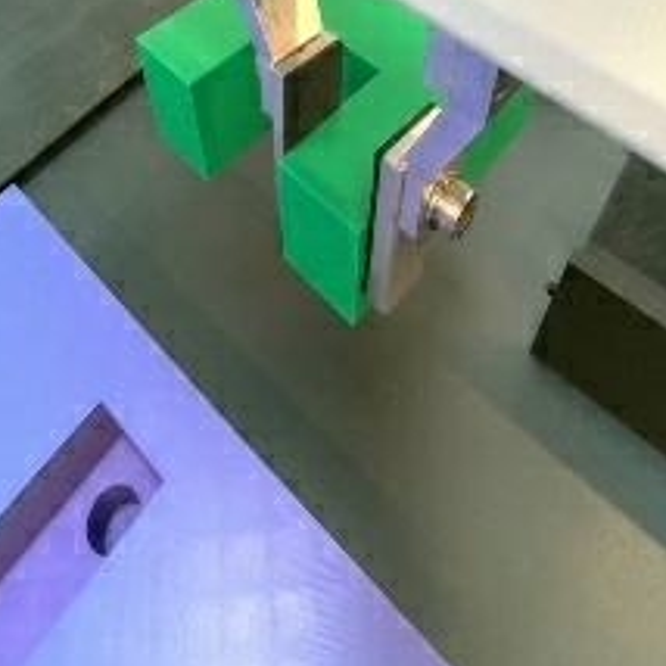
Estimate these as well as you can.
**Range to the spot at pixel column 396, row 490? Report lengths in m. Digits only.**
0.200

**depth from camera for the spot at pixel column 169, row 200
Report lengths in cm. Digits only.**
27.4

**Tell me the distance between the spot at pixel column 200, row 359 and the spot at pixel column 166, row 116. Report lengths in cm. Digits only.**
8.5

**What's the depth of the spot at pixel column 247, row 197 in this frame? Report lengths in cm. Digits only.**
27.2

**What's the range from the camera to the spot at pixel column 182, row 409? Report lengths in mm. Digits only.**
157

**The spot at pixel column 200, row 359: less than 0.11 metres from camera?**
no

